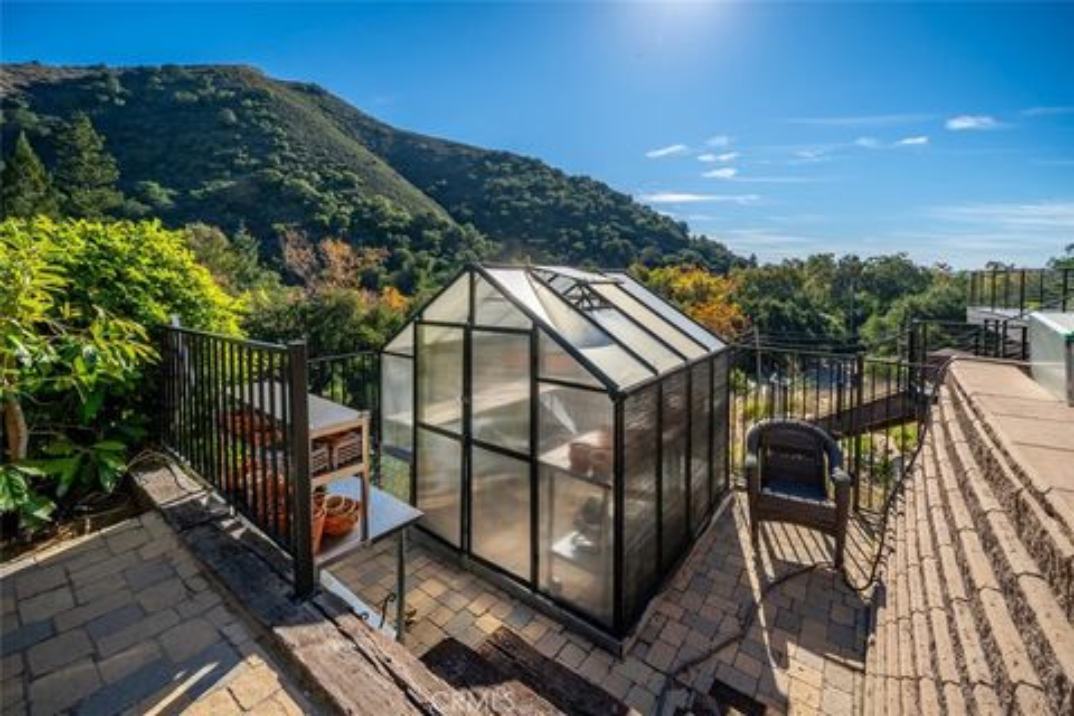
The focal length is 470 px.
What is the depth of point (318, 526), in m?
2.236
